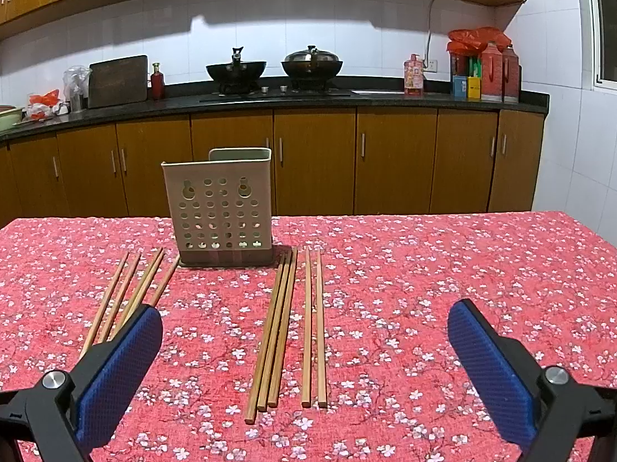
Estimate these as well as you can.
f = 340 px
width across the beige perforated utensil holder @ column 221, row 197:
13.0 centimetres.
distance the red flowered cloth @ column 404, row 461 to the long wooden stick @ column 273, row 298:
22.9 centimetres.
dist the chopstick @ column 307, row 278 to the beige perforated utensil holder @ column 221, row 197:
14.4 centimetres.
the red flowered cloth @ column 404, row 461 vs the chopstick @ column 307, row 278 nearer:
The red flowered cloth.
